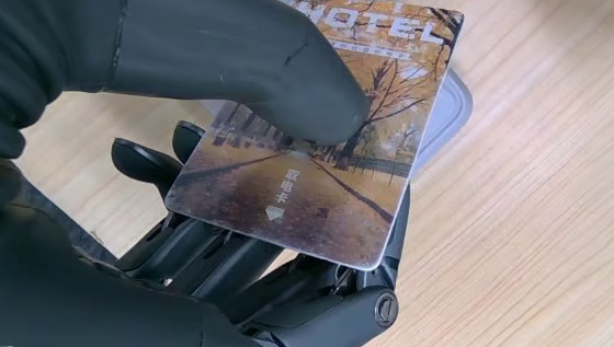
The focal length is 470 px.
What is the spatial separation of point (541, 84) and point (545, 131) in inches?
0.96

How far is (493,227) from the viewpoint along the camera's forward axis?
0.794 feet

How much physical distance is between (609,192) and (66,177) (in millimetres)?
275

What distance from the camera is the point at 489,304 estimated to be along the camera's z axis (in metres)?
0.250

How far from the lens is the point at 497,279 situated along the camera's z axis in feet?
0.811

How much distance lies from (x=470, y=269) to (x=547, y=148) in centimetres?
7.6

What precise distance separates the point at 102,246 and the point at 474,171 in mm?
186

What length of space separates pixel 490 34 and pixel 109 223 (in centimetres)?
20.3

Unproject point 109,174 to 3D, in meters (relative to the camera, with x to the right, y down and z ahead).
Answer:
(-0.091, 0.001, 0.227)

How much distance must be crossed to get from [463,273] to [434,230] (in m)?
0.030

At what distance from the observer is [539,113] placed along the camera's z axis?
23.2cm

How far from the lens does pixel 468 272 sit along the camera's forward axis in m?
0.245

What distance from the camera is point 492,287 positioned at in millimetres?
248

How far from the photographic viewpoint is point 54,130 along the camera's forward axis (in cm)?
22.2

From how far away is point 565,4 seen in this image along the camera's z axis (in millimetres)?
223

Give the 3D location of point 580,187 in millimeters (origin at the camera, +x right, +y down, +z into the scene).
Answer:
(148, 7, 242)

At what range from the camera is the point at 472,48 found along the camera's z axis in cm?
22.4

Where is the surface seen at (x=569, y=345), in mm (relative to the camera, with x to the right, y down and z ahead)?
(154, 101, 258)
